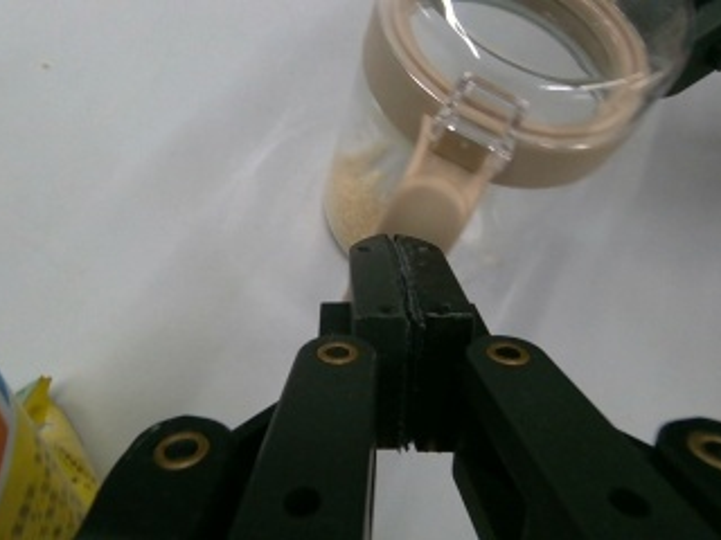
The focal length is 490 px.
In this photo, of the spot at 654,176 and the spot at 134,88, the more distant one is the spot at 654,176.
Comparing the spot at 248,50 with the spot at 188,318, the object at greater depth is the spot at 248,50.
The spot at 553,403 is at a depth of 6.4cm.
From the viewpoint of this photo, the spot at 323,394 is 6.6cm away.
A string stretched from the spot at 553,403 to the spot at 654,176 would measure 23.8cm.
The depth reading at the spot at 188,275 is 18.0cm.
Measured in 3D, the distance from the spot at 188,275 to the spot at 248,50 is 12.2cm.
